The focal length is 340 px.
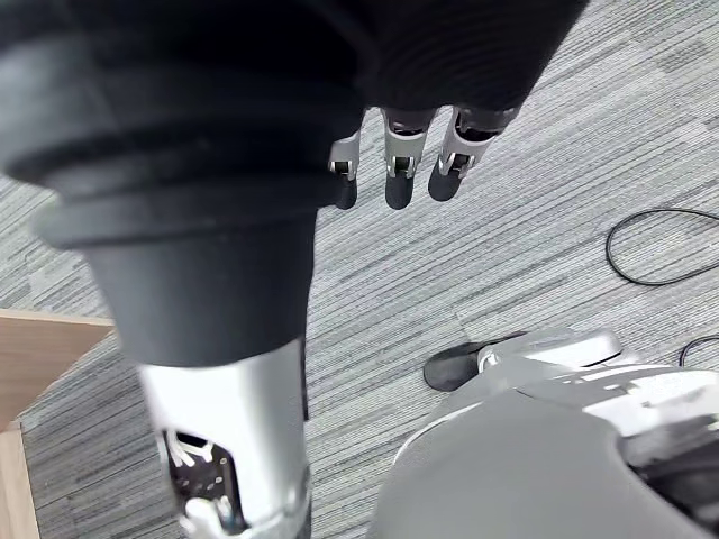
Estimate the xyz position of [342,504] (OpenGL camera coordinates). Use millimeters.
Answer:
(-14, -389, -592)

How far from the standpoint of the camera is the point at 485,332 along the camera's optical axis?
1.860 ft

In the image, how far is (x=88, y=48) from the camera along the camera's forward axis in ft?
0.116

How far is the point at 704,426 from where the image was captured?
98 mm

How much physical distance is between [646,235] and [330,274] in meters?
0.526

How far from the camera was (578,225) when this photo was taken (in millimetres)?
554

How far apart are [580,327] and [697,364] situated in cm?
15.5

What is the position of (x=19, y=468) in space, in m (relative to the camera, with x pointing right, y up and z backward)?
(-0.775, -0.436, -0.770)

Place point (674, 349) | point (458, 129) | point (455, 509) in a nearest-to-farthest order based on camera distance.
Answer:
point (455, 509), point (458, 129), point (674, 349)

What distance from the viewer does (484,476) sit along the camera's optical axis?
0.105 metres

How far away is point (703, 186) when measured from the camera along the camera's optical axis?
1.673 ft

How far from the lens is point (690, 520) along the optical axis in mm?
67

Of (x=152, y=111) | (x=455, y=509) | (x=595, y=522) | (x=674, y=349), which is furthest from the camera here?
(x=674, y=349)

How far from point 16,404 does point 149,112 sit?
1.023 metres

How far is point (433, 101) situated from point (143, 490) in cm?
92.4

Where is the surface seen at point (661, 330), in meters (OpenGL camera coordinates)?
(0.466, -0.071, -0.500)

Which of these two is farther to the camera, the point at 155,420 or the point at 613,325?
the point at 613,325

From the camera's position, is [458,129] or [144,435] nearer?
[458,129]

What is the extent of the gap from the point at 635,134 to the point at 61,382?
133.5 centimetres

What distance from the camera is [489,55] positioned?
0.065 m

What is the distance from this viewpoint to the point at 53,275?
3.014 feet

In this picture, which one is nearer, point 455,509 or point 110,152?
point 110,152

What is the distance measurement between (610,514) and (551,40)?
9.8cm
